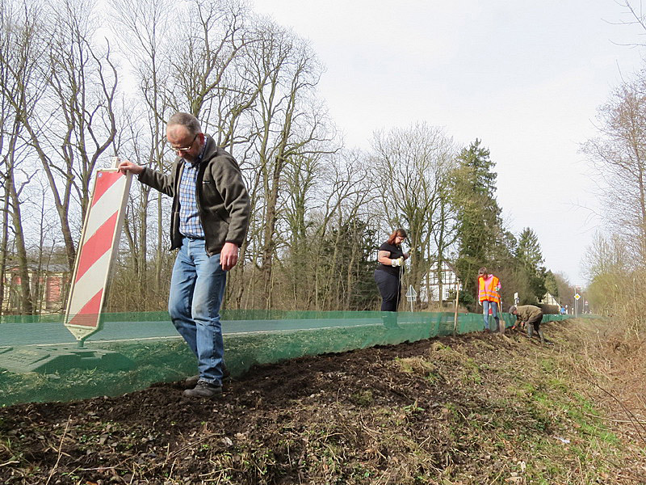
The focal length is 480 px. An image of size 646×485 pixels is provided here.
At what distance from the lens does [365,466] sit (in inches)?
100

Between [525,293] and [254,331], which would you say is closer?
[254,331]

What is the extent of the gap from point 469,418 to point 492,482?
3.41 ft

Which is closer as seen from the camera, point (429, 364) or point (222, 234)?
point (222, 234)

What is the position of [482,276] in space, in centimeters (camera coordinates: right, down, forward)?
(437, 94, 1327)

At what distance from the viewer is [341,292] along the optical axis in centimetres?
2448

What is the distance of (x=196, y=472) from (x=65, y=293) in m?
10.5

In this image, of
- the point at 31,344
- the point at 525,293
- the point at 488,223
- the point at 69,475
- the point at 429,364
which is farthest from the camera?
the point at 525,293

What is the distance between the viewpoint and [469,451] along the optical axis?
309 centimetres

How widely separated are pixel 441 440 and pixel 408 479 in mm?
672

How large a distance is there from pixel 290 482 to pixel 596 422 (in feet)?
11.9

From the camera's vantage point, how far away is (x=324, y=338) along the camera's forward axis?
5246 mm

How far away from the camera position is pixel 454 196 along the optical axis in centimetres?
2812

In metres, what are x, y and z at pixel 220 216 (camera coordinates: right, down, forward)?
(-0.66, -0.17, 3.14)

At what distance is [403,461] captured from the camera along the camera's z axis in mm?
2680

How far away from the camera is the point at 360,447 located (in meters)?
2.73

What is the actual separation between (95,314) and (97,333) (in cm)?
12

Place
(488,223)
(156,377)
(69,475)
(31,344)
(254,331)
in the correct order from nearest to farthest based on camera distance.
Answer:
(69,475), (31,344), (156,377), (254,331), (488,223)

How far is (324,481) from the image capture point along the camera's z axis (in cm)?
232

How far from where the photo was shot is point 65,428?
213cm

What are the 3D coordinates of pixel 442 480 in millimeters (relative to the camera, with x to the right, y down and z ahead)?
(637, 1271, 2588)

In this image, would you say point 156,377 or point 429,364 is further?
point 429,364

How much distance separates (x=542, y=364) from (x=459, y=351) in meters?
1.50
